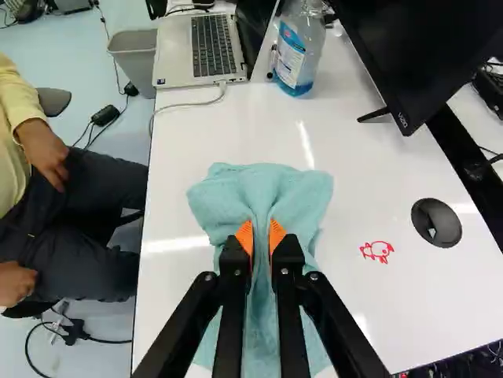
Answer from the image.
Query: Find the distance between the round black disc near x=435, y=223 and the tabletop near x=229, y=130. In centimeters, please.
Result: From the round black disc near x=435, y=223 to the tabletop near x=229, y=130 it is 42.0 cm.
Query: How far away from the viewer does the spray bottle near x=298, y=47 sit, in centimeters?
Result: The camera sees the spray bottle near x=298, y=47 at a depth of 35.3 cm.
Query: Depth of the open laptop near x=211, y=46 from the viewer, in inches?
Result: The open laptop near x=211, y=46 appears at a camera distance of 19.3 in.
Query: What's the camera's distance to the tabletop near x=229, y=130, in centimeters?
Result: From where the picture was taken, the tabletop near x=229, y=130 is about 39.4 cm away.
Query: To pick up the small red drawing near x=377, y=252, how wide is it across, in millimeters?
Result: The true width of the small red drawing near x=377, y=252 is 33 mm.
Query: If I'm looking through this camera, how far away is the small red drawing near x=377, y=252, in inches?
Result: From the lens, the small red drawing near x=377, y=252 is about 11.8 in away.
